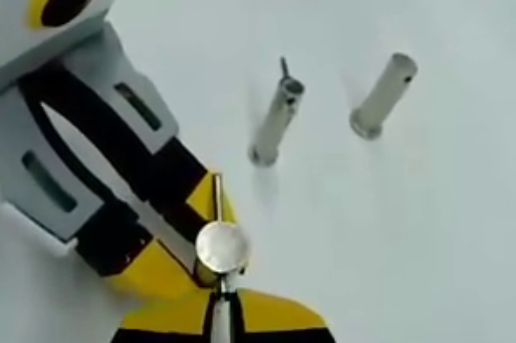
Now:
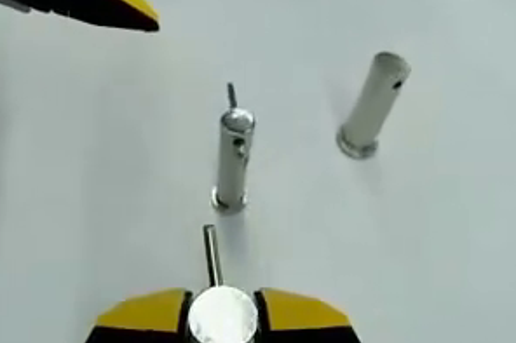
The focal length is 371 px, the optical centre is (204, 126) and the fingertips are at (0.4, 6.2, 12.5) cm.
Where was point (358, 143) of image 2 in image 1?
[367, 125]
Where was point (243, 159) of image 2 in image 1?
[290, 116]
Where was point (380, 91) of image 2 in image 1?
[392, 83]
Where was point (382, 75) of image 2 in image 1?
[396, 69]
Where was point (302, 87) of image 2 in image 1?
[323, 74]
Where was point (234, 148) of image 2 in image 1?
[286, 106]
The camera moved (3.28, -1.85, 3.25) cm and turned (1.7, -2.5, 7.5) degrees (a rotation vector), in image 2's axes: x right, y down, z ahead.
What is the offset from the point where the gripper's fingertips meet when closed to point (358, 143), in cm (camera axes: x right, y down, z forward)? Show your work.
Same point in image 1: (367, 125)
Lens distortion: too large to triangulate
Depth ≈ 20.2 cm
Right of the camera ≈ 8.9 cm
Down from the camera ≈ 1.0 cm
Offset = (right, down, depth) − fingertips = (8.9, 1.0, 20.2) − (0.4, 6.2, 12.5) = (8.5, -5.2, 7.7) cm
Would closing now pinch that exact spot? no
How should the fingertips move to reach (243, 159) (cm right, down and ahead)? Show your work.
Same point in image 1: (290, 116)
Lens distortion: small
With the camera's turn undone = (290, 116) rotated by (-1.7, 2.5, -7.5) degrees = (306, 115)
Parallax in x = 306 − 243 = 63 px
Pixels from centre = 306 − 204 = 102 px
Depth = (focal length × move right − pixels from centre × move ahead) / parallax = (371 × 3.28 − 102 × 3.25) / 63 = (1216.88 − 331.5) / 63 = 885.38 / 63 = 14.1 cm
Right of the camera = (x − centre x) × depth / focal length = (243 − 204) × 14.1 / 371 = 1.5 cm
Down from the camera = (y − centre y) × depth / focal length = (159 − 126) × 14.1 / 371 = 1.3 cm
Offset = (right, down, depth) − fingertips = (1.5, 1.3, 14.1) − (0.4, 6.2, 12.5) = (1.1, -4.9, 1.6) cm
Would closing now pinch that exact spot? no
